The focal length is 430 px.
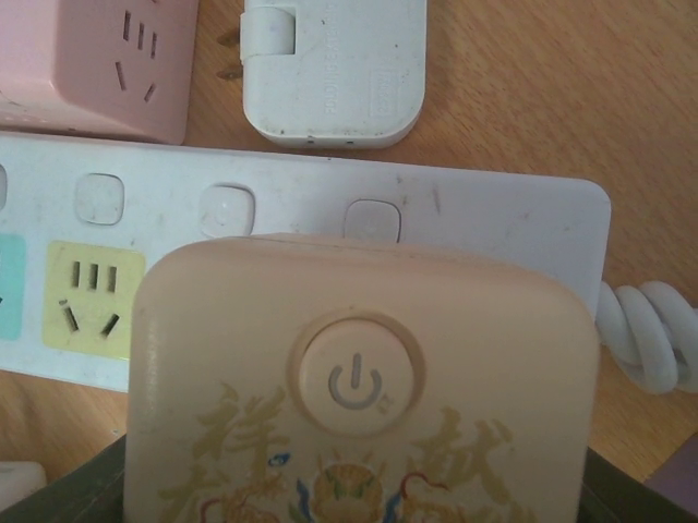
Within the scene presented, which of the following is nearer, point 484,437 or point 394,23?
point 484,437

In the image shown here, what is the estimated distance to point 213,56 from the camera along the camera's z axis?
152mm

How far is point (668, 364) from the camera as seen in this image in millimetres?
109

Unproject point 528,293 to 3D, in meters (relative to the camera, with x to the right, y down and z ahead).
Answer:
(0.024, 0.005, 0.056)

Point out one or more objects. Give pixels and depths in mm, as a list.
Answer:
- white adapter (333, 71): 127 mm
- pink adapter (93, 65): 109 mm

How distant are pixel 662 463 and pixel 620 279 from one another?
60 mm

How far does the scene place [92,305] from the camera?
0.130 m

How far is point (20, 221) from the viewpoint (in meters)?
0.133

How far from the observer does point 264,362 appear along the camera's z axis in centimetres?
5.7

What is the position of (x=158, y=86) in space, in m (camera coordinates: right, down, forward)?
(-0.060, -0.055, 0.135)

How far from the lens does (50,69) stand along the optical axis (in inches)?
3.84

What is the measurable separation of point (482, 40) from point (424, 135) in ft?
0.115

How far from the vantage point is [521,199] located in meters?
0.110

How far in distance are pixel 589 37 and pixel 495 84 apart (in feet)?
0.101

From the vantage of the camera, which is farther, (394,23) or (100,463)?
(394,23)

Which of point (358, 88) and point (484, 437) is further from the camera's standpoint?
point (358, 88)

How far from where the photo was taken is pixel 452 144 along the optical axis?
0.460ft

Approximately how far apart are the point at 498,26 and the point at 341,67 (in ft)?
0.177
